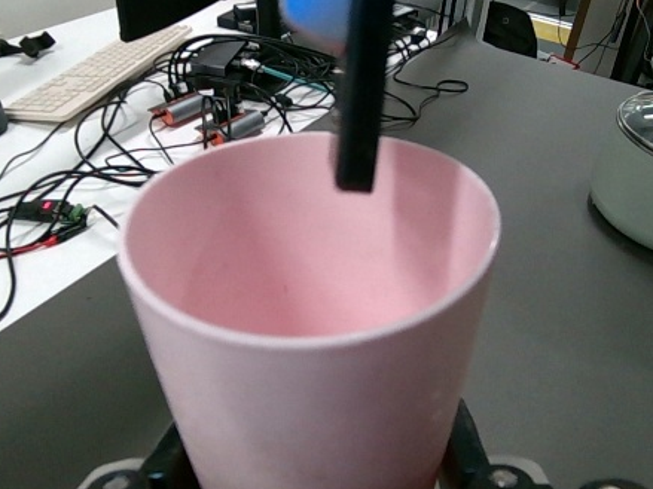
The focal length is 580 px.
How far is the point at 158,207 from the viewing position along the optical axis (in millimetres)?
121

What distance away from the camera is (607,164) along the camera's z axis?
74.6 centimetres

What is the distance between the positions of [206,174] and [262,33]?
97.0 cm

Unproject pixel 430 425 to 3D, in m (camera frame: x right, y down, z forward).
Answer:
(0.020, 0.034, 0.108)

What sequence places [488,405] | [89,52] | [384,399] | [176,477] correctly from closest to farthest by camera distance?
1. [384,399]
2. [176,477]
3. [488,405]
4. [89,52]

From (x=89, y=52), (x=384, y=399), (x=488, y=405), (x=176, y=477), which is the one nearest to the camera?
(x=384, y=399)

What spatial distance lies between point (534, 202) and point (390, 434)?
2.527 ft

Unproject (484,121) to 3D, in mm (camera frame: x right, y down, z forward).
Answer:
(277, -217, 993)

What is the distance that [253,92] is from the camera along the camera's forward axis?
0.99m

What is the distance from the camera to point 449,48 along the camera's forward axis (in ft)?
4.07

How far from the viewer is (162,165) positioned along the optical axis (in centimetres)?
85.4

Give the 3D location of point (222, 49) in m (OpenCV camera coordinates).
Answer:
(-0.188, -0.354, 1.051)

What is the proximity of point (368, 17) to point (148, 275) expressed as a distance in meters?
0.07

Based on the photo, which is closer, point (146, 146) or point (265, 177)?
point (265, 177)

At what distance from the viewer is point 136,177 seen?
0.83 meters

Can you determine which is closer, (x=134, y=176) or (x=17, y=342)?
(x=17, y=342)

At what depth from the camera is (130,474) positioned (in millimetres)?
122

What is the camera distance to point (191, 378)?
9.4cm

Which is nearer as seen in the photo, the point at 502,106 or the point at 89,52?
the point at 502,106

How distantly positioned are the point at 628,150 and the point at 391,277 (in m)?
0.67

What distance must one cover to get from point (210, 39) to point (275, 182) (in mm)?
1052

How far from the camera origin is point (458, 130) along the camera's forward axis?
96.5 centimetres

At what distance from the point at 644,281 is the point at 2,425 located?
0.70 m
